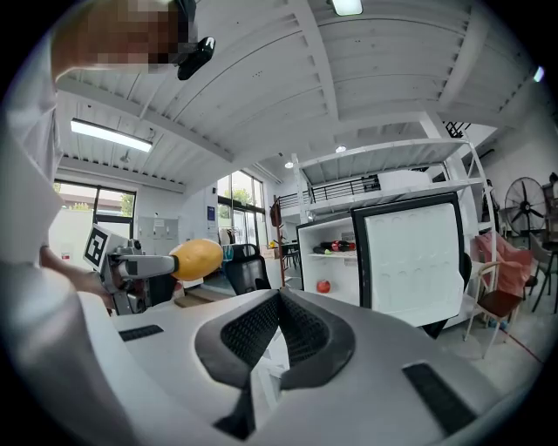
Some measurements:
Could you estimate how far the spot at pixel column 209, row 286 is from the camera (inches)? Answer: Depth: 109.9 in.
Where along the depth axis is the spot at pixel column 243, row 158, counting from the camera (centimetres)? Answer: Roughly 220.0 cm from the viewpoint.
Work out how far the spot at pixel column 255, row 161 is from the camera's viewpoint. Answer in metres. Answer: Somewhere near 2.211 m.
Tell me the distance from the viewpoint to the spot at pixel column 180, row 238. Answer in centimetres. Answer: 262.6 cm or so.
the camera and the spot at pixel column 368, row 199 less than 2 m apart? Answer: Yep
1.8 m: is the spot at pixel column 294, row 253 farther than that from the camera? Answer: Yep
